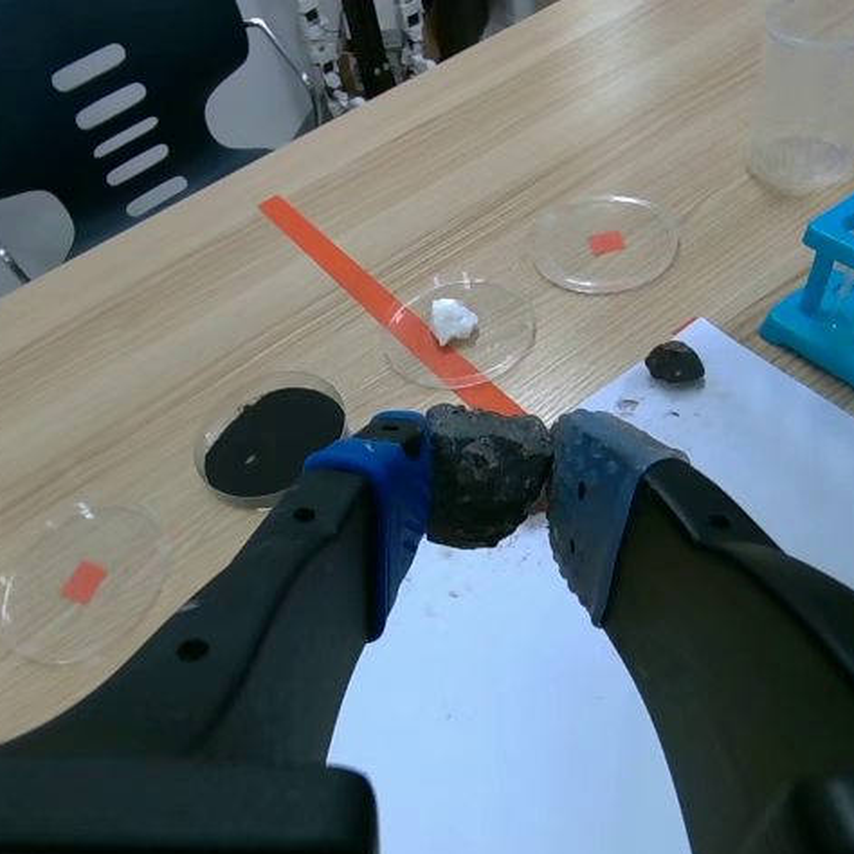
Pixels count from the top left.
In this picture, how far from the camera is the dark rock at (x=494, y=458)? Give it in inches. 6 inches.
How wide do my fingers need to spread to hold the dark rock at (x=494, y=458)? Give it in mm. 23 millimetres.
